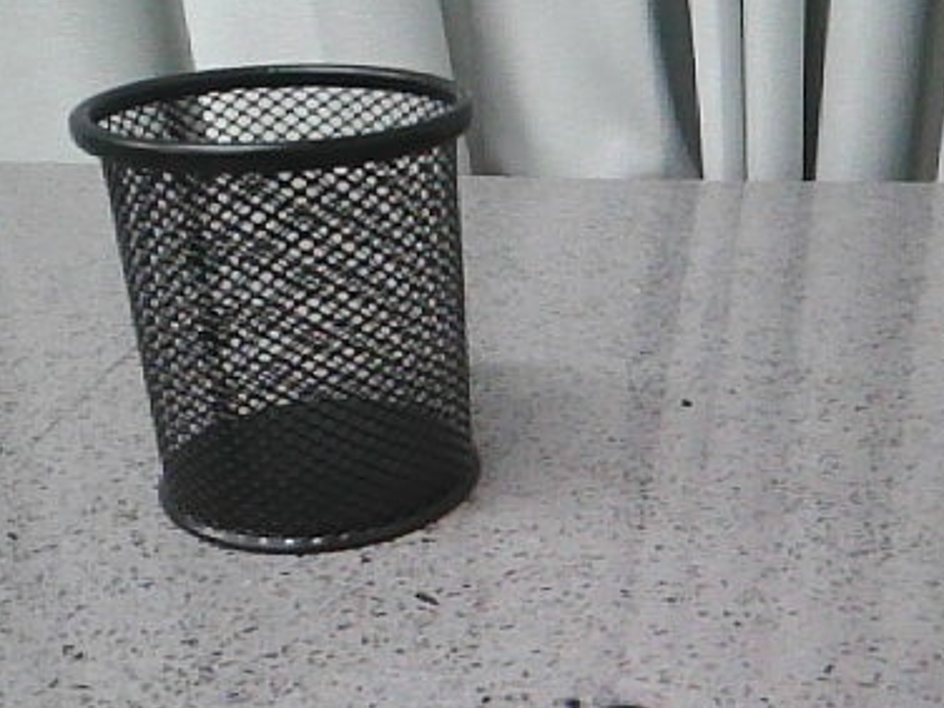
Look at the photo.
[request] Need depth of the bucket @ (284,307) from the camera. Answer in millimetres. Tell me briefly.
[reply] The range from the camera to the bucket @ (284,307) is 265 mm.
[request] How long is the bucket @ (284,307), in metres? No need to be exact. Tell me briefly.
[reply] In real life, the bucket @ (284,307) is about 0.13 m long.
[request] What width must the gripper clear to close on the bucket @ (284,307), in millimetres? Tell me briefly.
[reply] To grasp the bucket @ (284,307), the gripper must open about 75 mm.
